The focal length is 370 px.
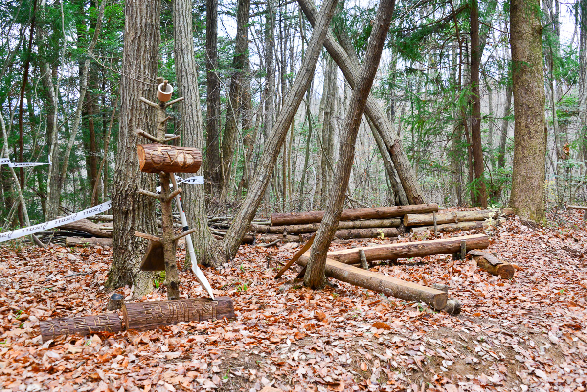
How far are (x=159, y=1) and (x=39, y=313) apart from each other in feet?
14.3

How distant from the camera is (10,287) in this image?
4.92 metres

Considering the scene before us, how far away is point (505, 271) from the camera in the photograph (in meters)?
5.93

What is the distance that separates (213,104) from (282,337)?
890cm

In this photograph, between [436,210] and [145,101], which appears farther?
[436,210]

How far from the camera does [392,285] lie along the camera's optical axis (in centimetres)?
506

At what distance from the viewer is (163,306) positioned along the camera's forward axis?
3838mm

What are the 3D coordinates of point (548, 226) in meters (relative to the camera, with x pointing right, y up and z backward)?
(6.14, -0.74, -8.84)

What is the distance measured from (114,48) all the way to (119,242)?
7.11 metres

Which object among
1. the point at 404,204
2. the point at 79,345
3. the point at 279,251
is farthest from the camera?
the point at 404,204

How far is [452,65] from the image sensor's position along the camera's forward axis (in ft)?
34.4

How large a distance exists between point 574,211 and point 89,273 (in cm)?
1516

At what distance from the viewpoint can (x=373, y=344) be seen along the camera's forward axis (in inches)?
142

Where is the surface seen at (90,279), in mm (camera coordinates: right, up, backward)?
(-3003, -1236, -5418)

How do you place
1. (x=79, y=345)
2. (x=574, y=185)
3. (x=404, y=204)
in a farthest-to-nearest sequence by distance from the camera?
1. (x=574, y=185)
2. (x=404, y=204)
3. (x=79, y=345)

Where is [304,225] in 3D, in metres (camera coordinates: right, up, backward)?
(0.27, -0.72, -8.86)

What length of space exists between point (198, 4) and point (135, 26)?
26.6 ft

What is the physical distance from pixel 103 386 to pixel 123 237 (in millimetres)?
2619

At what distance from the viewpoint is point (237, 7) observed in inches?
464

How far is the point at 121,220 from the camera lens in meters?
4.99

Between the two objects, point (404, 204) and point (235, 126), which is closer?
point (404, 204)

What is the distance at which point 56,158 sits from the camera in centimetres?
887

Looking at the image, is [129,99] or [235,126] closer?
[129,99]
